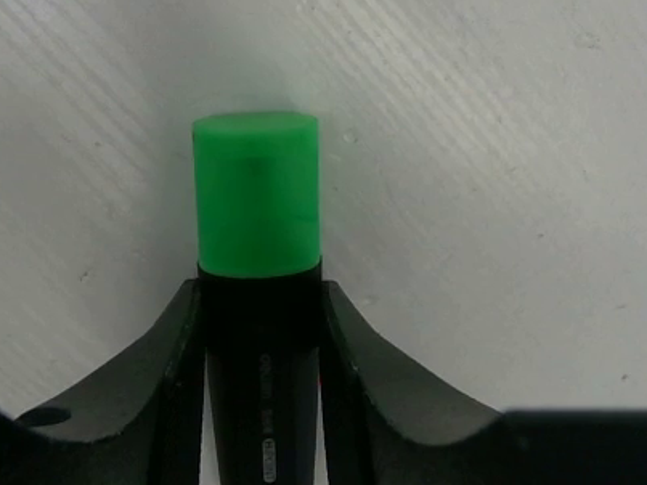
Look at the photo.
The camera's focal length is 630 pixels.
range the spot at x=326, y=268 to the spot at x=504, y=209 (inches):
2
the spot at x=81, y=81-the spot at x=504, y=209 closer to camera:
spot at x=81, y=81
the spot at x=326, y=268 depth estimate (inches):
6
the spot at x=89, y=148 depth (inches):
5
